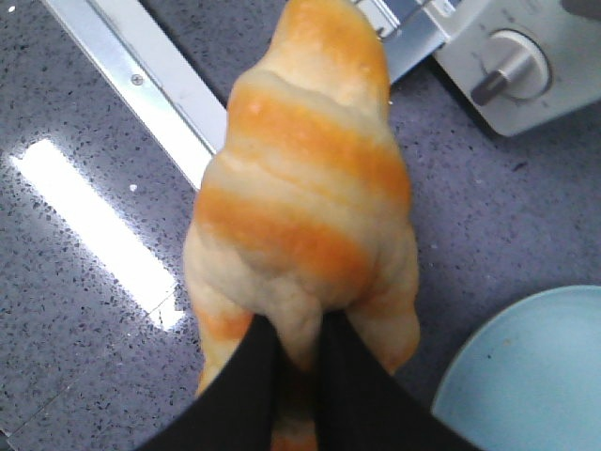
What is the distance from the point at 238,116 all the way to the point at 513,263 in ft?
0.816

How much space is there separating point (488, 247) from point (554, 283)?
0.160ft

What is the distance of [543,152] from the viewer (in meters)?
0.306

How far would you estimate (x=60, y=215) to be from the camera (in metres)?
0.264

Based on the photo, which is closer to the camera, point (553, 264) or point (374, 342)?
point (374, 342)

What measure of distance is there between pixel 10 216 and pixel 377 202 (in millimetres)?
239

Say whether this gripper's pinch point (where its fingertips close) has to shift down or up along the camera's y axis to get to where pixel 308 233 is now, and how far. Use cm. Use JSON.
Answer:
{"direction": "up", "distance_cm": 2.8}

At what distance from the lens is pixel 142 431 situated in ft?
0.854

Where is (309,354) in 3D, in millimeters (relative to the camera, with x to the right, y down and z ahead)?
(1, 31, 104)

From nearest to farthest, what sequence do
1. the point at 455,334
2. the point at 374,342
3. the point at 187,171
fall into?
the point at 374,342 < the point at 187,171 < the point at 455,334

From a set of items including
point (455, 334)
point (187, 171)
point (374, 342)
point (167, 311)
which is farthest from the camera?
point (455, 334)

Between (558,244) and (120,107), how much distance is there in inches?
11.29

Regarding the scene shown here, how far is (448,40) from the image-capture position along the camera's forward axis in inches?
10.00

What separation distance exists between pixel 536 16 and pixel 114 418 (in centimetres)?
29.0

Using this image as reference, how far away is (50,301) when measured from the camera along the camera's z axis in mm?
259

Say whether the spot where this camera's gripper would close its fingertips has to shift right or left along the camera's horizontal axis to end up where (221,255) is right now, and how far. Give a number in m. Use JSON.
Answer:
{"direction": "left", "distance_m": 0.019}

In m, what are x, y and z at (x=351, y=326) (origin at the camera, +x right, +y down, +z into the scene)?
(0.011, 0.027, 0.111)

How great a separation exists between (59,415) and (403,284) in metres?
0.230

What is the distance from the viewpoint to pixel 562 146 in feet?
1.011

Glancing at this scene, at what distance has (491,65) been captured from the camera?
231 mm

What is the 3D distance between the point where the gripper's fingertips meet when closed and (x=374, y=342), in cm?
1.7

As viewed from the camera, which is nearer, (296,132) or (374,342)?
(296,132)

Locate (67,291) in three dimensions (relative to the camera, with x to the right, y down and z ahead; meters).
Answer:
(-0.133, 0.043, 0.261)

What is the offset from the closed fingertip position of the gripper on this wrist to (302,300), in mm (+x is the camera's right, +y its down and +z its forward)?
(-1, -14, -18)

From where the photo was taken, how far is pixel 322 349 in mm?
101

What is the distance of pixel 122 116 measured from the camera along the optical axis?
273 mm
